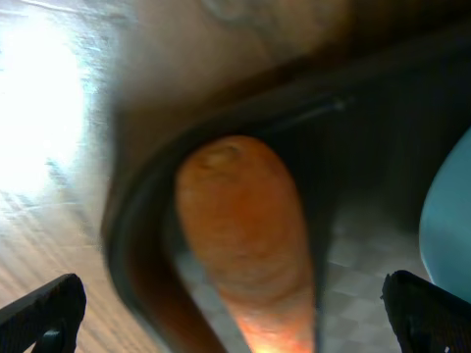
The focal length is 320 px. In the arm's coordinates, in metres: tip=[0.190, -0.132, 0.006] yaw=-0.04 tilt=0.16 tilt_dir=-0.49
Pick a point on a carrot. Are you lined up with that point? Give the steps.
Carrot: pixel (237, 202)
Where the gripper would land: (225, 251)
Error right in the picture ≈ 0.001 m
Error up in the picture ≈ 0.031 m
Picture right, in the arm's axes = (cos(yaw), sin(yaw)) = (cos(-0.04), sin(-0.04)) = (0.999, -0.040)
Picture up, in the arm's axes = (-sin(yaw), cos(yaw)) = (0.040, 0.999)
Move = error right × picture right + error up × picture up = 0.001 × (0.999, -0.040) + 0.031 × (0.040, 0.999) = (0.002, 0.031) m
Target = tip + move = (0.190, -0.132) + (0.002, 0.031) = (0.192, -0.101) m
Length of the move = √(0.002² + 0.031²) = 0.031 m
Lined up (within 0.02 m)? 0.031 ≥ 0.02, so no
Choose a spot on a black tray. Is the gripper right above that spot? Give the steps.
Black tray: pixel (364, 124)
Where the gripper would land: (225, 251)
Error right in the picture ≈ 0.039 m
Error up in the picture ≈ 0.045 m
Picture right, in the arm's axes = (cos(yaw), sin(yaw)) = (cos(-0.04), sin(-0.04)) = (0.999, -0.040)
Picture up, in the arm's axes = (-sin(yaw), cos(yaw)) = (0.040, 0.999)
Move = error right × picture right + error up × picture up = 0.039 × (0.999, -0.040) + 0.045 × (0.040, 0.999) = (0.041, 0.043) m
Target = tip + move = (0.190, -0.132) + (0.041, 0.043) = (0.231, -0.089) m
Length of the move = √(0.041² + 0.043²) = 0.059 m
Lined up (within 0.02 m)? 0.059 ≥ 0.02, so no
